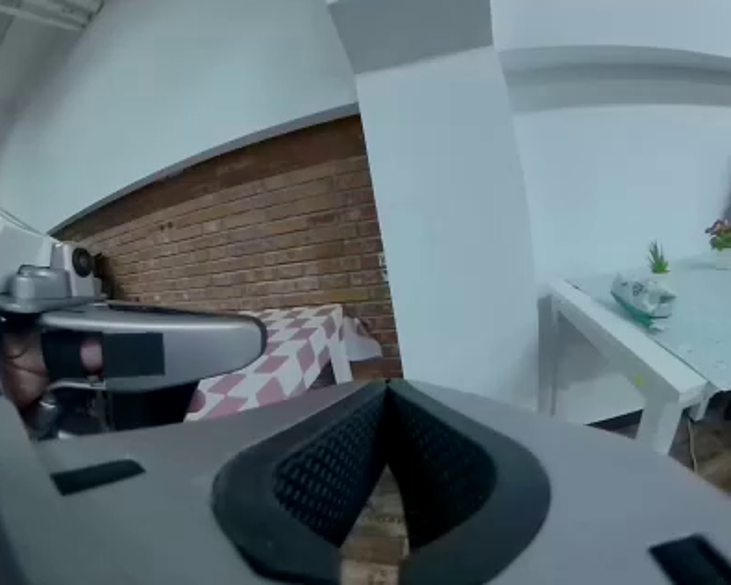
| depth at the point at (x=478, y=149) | 24.9 in |
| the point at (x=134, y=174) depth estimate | 38.9 in |
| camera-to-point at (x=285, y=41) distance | 27.5 in |
